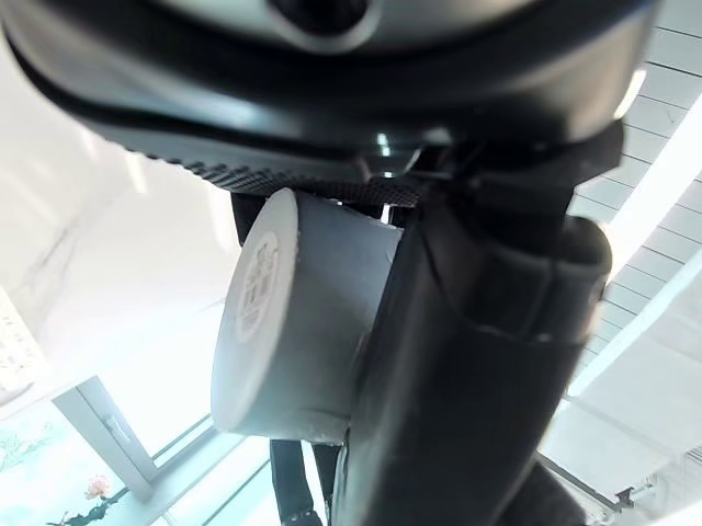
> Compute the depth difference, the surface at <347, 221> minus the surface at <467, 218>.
~1.4 inches
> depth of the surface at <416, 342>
~2.2 inches
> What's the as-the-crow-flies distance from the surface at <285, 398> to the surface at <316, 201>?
~2.0 inches
